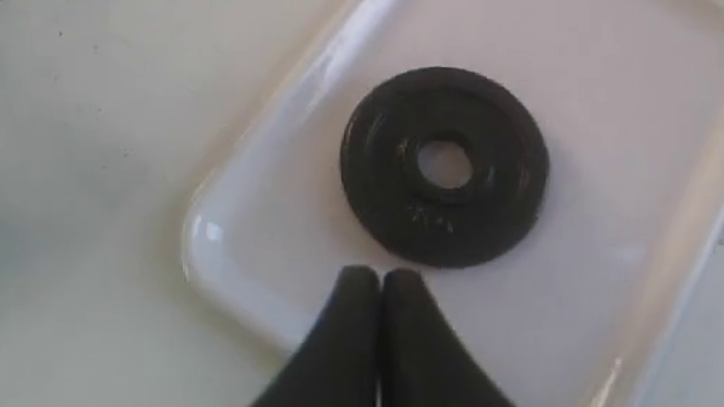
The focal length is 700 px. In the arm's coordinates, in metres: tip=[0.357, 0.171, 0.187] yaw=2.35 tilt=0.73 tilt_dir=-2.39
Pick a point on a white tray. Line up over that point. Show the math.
White tray: at (639, 93)
Where the gripper would land: (372, 399)
Error right in the picture ~ 0.126 m
Error up in the picture ~ 0.144 m
Picture right, in the arm's axes = (cos(yaw), sin(yaw)) = (cos(2.35), sin(2.35)) = (-0.703, 0.711)
Picture up, in the arm's axes = (-sin(yaw), cos(yaw)) = (-0.711, -0.703)
Move = error right * picture right + error up * picture up = 0.126 * (-0.703, 0.711) + 0.144 * (-0.711, -0.703) = (-0.191, -0.012) m
Target = tip + move = (0.357, 0.171) + (-0.191, -0.012) = (0.166, 0.159) m
Distance to move = sqrt((-0.191)**2 + (-0.012)**2) = 0.191 m
Lined up to begin with (within 0.02 m)? 0.191 >= 0.02, so no
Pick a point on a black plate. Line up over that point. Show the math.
Black plate: at (446, 166)
Where the gripper would land: (372, 399)
Error right in the picture ~ 0.031 m
Error up in the picture ~ 0.100 m
Picture right, in the arm's axes = (cos(yaw), sin(yaw)) = (cos(2.35), sin(2.35)) = (-0.703, 0.711)
Picture up, in the arm's axes = (-sin(yaw), cos(yaw)) = (-0.711, -0.703)
Move = error right * picture right + error up * picture up = 0.031 * (-0.703, 0.711) + 0.100 * (-0.711, -0.703) = (-0.093, -0.048) m
Target = tip + move = (0.357, 0.171) + (-0.093, -0.048) = (0.264, 0.123) m
Distance to move = sqrt((-0.093)**2 + (-0.048)**2) = 0.105 m
Lined up to begin with (within 0.02 m)? 0.105 >= 0.02, so no
